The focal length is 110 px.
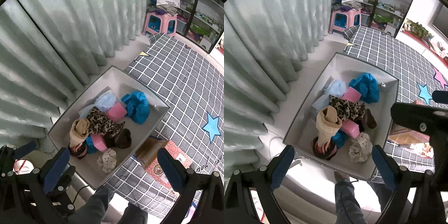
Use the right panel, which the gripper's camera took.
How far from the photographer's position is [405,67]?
408mm

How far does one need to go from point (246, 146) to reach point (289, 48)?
0.843 metres

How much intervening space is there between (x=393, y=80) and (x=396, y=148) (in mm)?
220

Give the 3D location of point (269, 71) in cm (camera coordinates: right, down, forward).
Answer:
(-45.4, -28.5, 58.5)

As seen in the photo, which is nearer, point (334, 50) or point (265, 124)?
point (265, 124)

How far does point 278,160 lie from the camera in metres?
0.076

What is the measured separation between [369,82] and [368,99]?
0.174 ft

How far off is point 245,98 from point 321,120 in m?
0.628

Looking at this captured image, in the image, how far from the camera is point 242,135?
0.538m

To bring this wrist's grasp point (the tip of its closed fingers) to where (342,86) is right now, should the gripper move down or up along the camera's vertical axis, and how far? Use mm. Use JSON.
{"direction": "up", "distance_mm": 119}

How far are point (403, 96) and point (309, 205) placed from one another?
2.917 feet

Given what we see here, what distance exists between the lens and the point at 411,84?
384 mm

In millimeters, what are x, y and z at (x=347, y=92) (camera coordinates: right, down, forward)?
(34, -58, 310)

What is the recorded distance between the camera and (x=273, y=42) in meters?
0.492

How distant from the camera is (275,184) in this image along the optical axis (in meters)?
0.059

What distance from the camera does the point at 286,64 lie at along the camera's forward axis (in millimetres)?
734

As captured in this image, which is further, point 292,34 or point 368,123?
point 292,34

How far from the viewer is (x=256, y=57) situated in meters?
0.420

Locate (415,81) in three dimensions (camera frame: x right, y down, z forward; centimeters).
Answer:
(38.5, -15.2, 39.2)

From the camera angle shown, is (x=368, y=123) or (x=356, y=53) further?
(x=356, y=53)

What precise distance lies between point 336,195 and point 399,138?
1.699 feet

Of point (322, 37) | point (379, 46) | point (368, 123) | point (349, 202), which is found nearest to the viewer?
point (368, 123)

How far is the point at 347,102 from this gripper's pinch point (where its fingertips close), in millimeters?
134

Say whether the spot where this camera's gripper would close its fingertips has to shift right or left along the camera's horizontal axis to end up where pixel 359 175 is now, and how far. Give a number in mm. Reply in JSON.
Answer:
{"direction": "right", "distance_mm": 57}

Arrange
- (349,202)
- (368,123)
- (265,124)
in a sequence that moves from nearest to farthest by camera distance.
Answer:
(368,123) → (349,202) → (265,124)

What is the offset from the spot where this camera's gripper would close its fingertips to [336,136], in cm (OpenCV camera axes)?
(0.5, 2.1, 13.6)

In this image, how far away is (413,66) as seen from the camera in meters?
0.425
